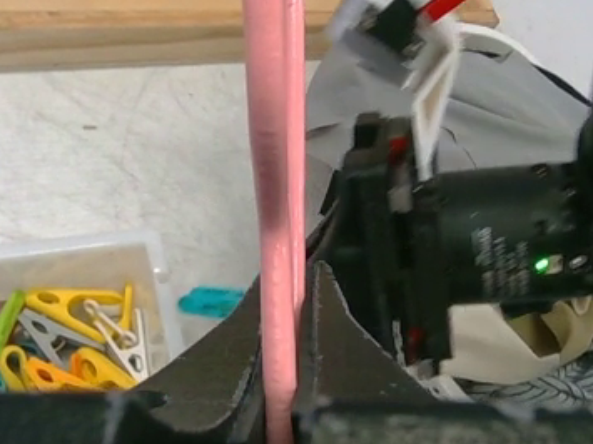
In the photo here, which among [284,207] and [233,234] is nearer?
[284,207]

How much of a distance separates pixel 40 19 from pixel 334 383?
18.65 inches

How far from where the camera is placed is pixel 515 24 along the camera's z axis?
76.9 centimetres

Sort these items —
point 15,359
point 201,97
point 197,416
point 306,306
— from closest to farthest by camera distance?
point 197,416 < point 306,306 < point 15,359 < point 201,97

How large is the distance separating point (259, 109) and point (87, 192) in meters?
0.44

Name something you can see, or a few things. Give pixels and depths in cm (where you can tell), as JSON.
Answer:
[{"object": "bare pink wire hanger", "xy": [269, 127]}, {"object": "clip box", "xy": [49, 247], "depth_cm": 39.2}]

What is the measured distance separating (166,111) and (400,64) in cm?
35.0

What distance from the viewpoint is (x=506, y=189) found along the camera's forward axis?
0.25 meters

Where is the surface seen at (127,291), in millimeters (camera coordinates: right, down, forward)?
(-112, 46, 445)

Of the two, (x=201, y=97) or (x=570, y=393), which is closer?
(x=570, y=393)

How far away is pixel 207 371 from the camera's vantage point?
86 millimetres

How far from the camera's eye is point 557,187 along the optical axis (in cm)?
24.3

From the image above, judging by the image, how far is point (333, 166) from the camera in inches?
18.64

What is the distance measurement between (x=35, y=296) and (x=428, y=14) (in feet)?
1.02

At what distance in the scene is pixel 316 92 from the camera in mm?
502

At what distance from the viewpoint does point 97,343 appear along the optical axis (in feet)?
1.38

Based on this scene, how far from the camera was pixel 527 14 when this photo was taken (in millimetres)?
786

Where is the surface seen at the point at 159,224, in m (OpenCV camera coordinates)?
(-0.103, 0.002, 0.502)
